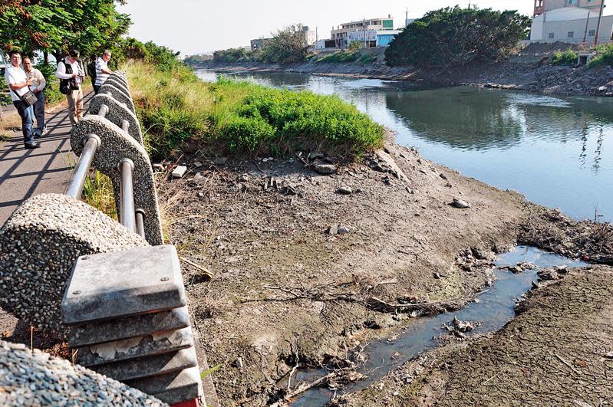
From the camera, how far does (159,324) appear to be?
4.61ft

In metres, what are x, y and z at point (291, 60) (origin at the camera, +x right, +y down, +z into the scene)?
(-2.65, -24.60, 77.25)

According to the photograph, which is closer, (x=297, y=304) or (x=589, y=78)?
(x=297, y=304)

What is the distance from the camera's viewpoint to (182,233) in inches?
275

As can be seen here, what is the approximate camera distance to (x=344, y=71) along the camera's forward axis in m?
59.5

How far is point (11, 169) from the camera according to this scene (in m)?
7.03

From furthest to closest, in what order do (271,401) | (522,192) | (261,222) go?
(522,192) > (261,222) > (271,401)

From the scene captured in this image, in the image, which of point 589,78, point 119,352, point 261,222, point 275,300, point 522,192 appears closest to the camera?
point 119,352

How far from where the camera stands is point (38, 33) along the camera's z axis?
33.9 feet

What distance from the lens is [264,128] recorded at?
9.27m

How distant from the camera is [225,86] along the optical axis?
13648 millimetres

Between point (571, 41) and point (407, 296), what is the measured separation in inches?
2007

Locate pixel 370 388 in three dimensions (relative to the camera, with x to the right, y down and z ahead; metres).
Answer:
(0.65, 1.90, 4.59)

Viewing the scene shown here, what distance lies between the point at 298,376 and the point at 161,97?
727 centimetres

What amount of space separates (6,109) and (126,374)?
14965 mm

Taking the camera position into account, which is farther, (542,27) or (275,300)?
(542,27)

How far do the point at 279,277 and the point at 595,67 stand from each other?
35375 millimetres

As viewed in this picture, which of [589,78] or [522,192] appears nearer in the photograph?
[522,192]

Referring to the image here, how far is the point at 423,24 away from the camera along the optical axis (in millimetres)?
46125

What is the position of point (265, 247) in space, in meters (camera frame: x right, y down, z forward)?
(-0.63, 0.68, 6.80)

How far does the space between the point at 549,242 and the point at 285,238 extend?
16.8 feet

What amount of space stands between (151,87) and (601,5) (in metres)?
45.8

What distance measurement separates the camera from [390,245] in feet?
24.2
